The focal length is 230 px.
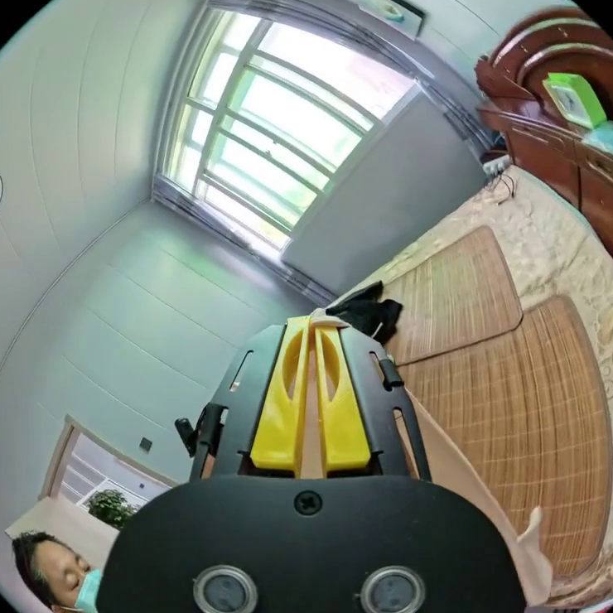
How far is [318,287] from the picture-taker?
9.643 feet

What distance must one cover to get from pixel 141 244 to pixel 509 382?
10.550ft

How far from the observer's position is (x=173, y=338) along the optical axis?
2.097 meters

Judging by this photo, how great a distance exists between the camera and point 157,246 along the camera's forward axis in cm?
236.9

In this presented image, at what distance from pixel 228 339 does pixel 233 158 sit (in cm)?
195.6

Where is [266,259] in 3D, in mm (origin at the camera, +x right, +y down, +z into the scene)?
(-501, -592, 2859)

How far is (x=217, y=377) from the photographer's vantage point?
2.152 m

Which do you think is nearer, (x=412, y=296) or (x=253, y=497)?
(x=253, y=497)

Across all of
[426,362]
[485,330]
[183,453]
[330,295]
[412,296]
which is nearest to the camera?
[485,330]

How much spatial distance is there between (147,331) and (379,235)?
2.457 metres

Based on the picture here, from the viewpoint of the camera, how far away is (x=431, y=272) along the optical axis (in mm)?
1097

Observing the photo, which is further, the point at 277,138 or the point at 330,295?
the point at 330,295

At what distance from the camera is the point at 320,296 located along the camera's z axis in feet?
9.736

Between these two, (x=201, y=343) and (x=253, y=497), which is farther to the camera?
(x=201, y=343)

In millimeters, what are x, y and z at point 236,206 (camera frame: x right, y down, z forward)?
(-834, -1206, 2588)

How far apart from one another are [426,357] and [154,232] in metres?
3.016

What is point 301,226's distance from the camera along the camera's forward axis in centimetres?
239.3

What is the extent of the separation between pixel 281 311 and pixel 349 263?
1025 mm

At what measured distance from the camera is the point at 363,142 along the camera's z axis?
159.3 cm

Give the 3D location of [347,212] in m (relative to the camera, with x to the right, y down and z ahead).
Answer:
(0.381, -0.888, 2.074)

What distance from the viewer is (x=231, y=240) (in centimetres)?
277.7

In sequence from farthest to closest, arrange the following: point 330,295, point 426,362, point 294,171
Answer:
point 330,295 → point 294,171 → point 426,362

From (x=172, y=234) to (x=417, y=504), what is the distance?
123.28 inches
